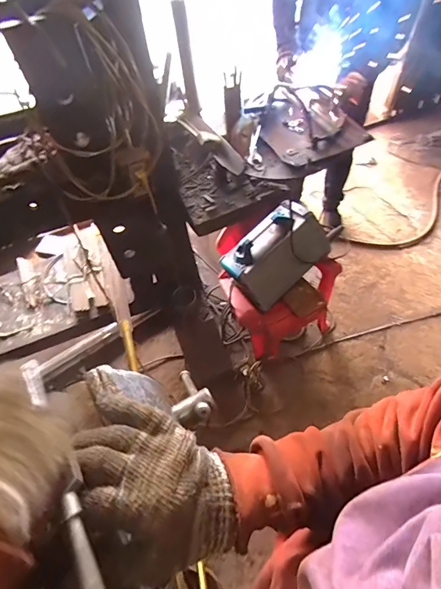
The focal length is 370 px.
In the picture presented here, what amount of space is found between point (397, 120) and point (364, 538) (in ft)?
7.821

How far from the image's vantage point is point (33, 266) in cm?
131.1

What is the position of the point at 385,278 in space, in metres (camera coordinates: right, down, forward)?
(0.753, -0.077, 1.655)

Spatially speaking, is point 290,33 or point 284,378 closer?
point 290,33

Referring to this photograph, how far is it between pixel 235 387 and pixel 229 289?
14.95 inches

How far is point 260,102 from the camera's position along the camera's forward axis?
106.6 centimetres

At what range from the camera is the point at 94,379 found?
395mm

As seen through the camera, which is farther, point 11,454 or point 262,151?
point 262,151

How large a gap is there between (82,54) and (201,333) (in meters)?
1.013

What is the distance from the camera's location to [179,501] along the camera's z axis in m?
0.313

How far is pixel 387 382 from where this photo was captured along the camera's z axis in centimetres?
140.2

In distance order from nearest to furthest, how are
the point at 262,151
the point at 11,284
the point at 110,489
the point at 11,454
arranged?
1. the point at 11,454
2. the point at 110,489
3. the point at 262,151
4. the point at 11,284

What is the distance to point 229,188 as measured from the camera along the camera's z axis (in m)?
0.997

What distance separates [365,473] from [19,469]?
0.289 meters

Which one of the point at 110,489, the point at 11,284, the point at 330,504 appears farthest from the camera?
the point at 11,284

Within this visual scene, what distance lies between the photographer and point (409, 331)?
1480 millimetres

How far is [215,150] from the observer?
93.9 cm

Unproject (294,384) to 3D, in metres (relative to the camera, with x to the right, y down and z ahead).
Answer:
(0.285, 0.342, 1.426)

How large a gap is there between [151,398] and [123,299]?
3.048 ft

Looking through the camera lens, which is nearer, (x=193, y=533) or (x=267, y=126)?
(x=193, y=533)

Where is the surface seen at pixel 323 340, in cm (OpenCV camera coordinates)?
(42.6, 18.8, 152.2)

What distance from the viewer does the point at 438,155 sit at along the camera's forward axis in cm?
192.2

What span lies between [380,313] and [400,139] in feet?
3.684
